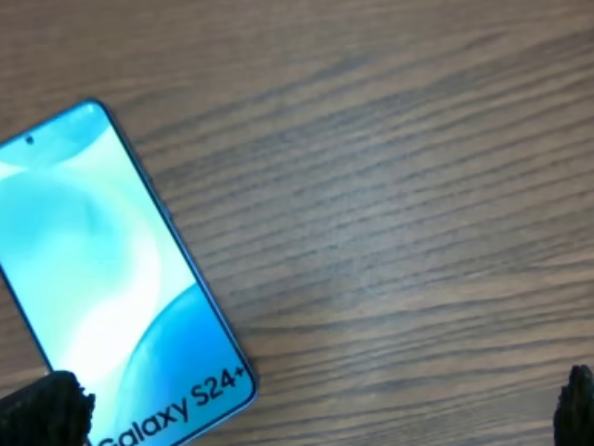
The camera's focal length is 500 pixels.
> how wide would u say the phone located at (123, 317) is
About 7.6 cm, judging by the image.
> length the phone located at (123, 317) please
It comes to about 15.8 cm.
